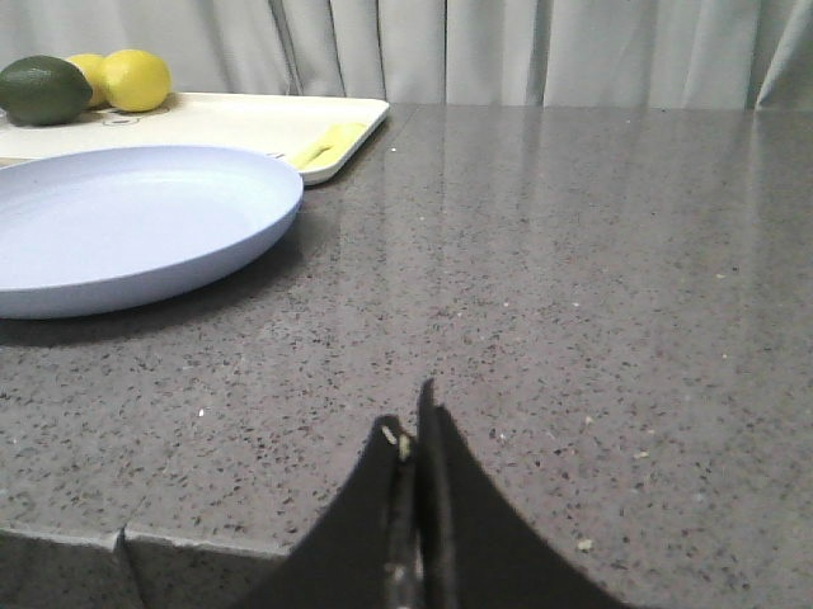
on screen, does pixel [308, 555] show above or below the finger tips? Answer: Below.
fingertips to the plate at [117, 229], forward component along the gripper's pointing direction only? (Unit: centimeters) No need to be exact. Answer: ~28cm.
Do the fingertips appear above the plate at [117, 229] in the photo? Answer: No.
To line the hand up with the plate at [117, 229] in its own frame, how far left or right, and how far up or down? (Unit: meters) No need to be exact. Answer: Left by 0.18m and down by 0.03m.
